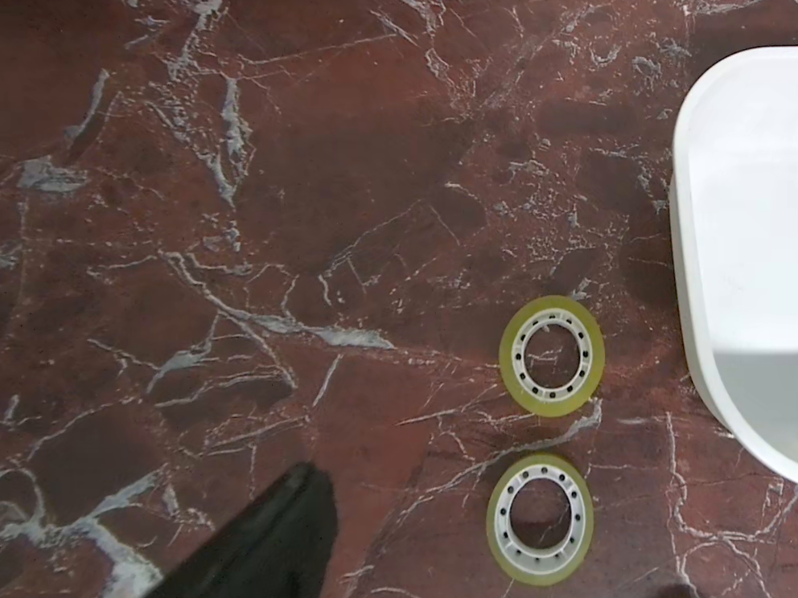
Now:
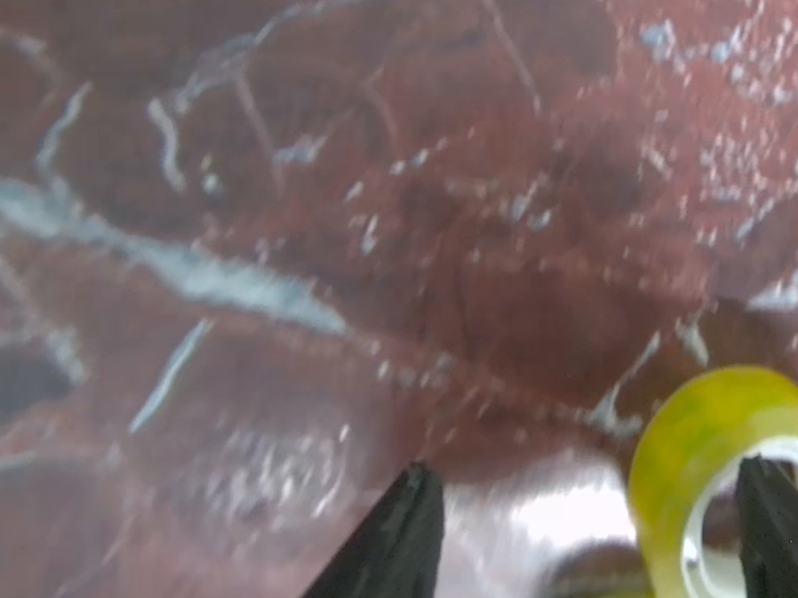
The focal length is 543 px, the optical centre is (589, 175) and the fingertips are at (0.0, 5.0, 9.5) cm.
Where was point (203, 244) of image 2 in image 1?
[338, 324]
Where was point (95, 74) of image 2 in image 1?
[300, 271]
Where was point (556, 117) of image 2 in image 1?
[466, 245]
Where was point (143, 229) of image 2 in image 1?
[316, 323]
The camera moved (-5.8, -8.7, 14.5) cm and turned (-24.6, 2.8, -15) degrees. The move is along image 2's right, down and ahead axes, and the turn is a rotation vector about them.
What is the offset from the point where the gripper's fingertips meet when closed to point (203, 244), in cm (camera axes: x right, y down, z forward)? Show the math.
Same point in image 1: (338, 324)
Lens distortion: small, but non-square pixels can throw off triangulation
Depth by eye ≈ 9.4 cm
Right of the camera = (x - centre x) * depth / focal length = (203 - 589) * 9.4 / 543 = -6.7 cm
Down from the camera = (y - centre y) * depth / focal length = (244 - 175) * 9.4 / 543 = 1.2 cm
From the fingertips = (right, down, depth) - fingertips = (-6.7, 1.2, 9.4) - (0.0, 5.0, 9.5) = (-6.7, -3.8, -0.1) cm
Between the fingers? no
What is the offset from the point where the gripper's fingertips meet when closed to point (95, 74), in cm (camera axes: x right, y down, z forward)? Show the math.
Same point in image 1: (300, 271)
Lens distortion: small
Corrected for the turn = (300, 271) rotated by (24.6, -2.8, 15) degrees = (265, -54)
Shift in x = 265 - 95 = 170 px
Pixels from centre = 265 - 589 = -324 px
Depth = (focal length * move right - pixels from centre * move ahead) / shift = (543 * (-5.8) - (-324) * 14.5) / 170 = (-3149.4 - (-4698)) / 170 = 1548.6 / 170 = 9.1 cm
Right of the camera = (x - centre x) * depth / focal length = (95 - 589) * 9.1 / 543 = -8.3 cm
Down from the camera = (y - centre y) * depth / focal length = (74 - 175) * 9.1 / 543 = -1.7 cm
From the fingertips = (right, down, depth) - fingertips = (-8.3, -1.7, 9.1) - (0.0, 5.0, 9.5) = (-8.3, -6.7, -0.4) cm
Between the fingers? no
